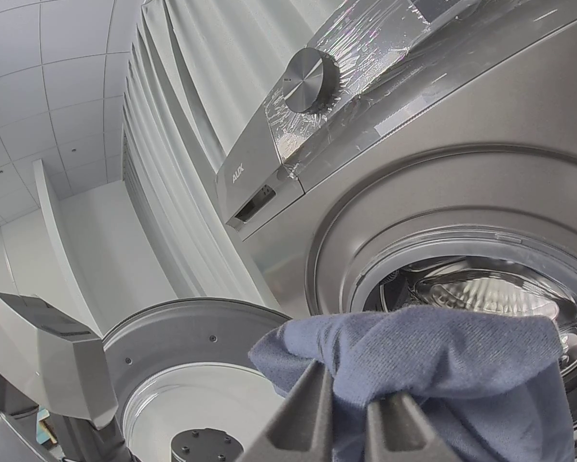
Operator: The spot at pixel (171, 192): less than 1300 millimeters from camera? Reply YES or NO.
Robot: NO
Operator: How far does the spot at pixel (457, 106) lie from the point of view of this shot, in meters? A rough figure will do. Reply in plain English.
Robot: In camera coordinates, the spot at pixel (457, 106) has a depth of 0.13 meters.
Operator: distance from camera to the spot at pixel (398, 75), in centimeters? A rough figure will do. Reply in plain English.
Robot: The spot at pixel (398, 75) lies at roughly 15 centimeters from the camera.
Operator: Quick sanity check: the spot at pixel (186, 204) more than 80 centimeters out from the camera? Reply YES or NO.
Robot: YES
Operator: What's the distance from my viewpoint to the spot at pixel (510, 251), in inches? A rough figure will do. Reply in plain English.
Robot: From the viewpoint of this photo, the spot at pixel (510, 251) is 6 inches away.
